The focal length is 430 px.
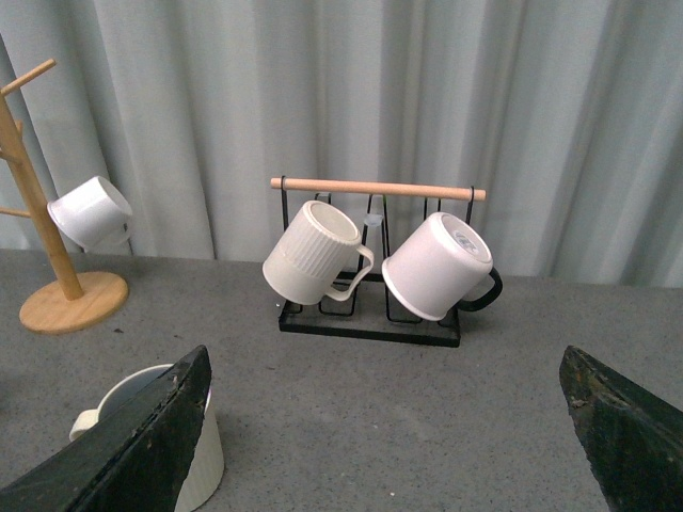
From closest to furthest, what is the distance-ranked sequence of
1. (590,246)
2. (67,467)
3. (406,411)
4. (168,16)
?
(67,467), (406,411), (168,16), (590,246)

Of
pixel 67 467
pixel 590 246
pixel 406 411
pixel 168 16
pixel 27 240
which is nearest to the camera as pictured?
pixel 67 467

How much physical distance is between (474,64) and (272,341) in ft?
1.38

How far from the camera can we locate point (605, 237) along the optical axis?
626 mm

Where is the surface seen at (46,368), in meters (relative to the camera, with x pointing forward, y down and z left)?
(0.483, 0.123, 0.339)

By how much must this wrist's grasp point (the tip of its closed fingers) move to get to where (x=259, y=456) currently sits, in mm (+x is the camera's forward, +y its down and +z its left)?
(288, 157, 83)

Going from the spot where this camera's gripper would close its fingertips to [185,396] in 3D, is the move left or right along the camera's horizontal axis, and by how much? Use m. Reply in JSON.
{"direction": "left", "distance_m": 0.039}

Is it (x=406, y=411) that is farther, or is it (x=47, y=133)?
(x=47, y=133)

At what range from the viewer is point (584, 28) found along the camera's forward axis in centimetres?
48.9

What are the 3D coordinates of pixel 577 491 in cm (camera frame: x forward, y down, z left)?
(36.0, 19.7, -20.2)

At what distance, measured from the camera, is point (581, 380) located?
91mm

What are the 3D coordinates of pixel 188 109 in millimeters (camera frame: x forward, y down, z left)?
(579, -208, 210)

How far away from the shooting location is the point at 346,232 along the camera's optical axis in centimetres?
47.3

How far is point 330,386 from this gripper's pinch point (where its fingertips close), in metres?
0.38

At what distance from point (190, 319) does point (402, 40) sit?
1.485 ft

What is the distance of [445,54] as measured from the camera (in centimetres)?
53.6

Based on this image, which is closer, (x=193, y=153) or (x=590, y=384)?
(x=590, y=384)

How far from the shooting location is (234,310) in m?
0.58

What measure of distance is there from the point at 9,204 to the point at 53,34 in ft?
0.89

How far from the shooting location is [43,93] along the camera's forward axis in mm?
555

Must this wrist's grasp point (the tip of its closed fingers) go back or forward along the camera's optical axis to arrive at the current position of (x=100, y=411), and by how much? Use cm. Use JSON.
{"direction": "forward", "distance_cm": 21.3}

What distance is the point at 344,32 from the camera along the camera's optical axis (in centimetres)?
52.0

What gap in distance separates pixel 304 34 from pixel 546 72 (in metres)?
0.31

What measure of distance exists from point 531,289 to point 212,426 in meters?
0.49

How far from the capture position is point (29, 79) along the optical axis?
0.45m

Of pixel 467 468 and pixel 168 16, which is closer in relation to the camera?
pixel 467 468

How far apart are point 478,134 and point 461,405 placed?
355 mm
